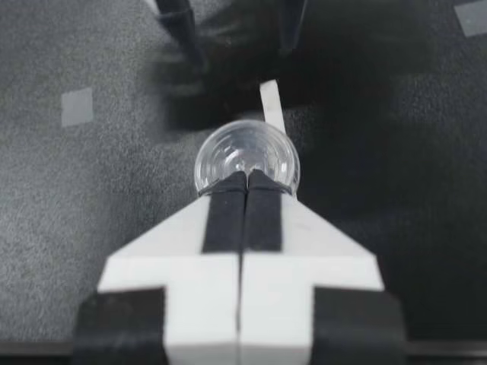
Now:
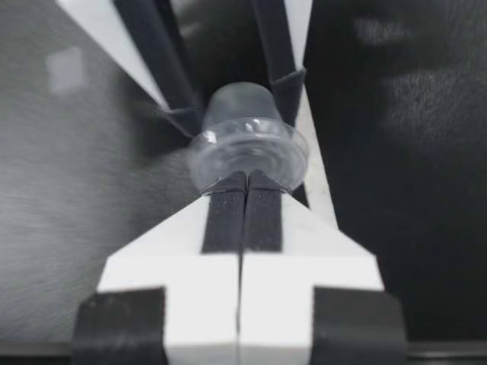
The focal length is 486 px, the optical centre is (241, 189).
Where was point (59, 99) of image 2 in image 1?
[67, 131]
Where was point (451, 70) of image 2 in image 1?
[411, 133]
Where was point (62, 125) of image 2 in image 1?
[68, 154]
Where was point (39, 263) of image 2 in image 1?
[36, 278]
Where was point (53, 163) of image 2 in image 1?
[56, 188]
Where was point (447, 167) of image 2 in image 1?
[404, 215]
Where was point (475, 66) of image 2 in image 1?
[430, 131]
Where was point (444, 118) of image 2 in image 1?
[403, 173]
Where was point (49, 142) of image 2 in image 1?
[54, 169]
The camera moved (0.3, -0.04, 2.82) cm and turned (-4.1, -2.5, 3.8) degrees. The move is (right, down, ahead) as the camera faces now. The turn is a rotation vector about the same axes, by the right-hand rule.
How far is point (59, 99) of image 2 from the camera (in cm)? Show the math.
Same point in image 1: (67, 131)
Lens distortion: small
Corrected for the turn = (67, 131) rotated by (4.1, 2.5, -3.8) degrees = (84, 107)
Shift in x = 84 − 59 = 25 px
Pixels from centre = 84 − 241 = -157 px
Depth = (focal length × move right − pixels from centre × move ahead) / shift = (486 × 0.3 − (-157) × 2.82) / 25 = (145.8 − (-442.74)) / 25 = 588.54 / 25 = 23.5 cm
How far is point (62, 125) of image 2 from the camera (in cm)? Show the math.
Same point in image 1: (68, 154)
Lens distortion: small
Corrected for the turn = (68, 154) rotated by (4.1, 2.5, -3.8) degrees = (87, 130)
Shift in x = 87 − 62 = 25 px
Pixels from centre = 87 − 241 = -154 px
Depth = (focal length × move right − pixels from centre × move ahead) / shift = (486 × 0.3 − (-154) × 2.82) / 25 = (145.8 − (-434.28)) / 25 = 580.08 / 25 = 23.2 cm
